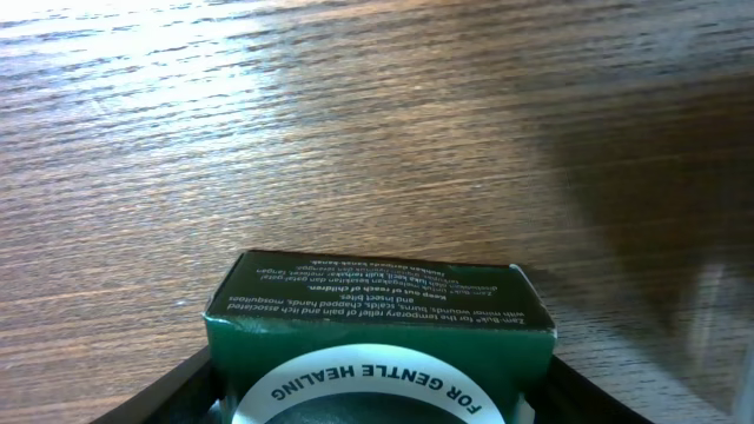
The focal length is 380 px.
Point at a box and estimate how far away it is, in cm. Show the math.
Position in the image: (357, 339)
Edge pixels: (209, 337), (555, 337)
Size in pixels = 555 - 209 = 346 px
Actual size ≈ 6.4 cm
Depth = focal length · actual size / size in pixels = 380 · 6.4 / 346 = 7.0 cm
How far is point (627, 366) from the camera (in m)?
0.103
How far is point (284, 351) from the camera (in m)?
0.070
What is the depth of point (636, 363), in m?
0.102
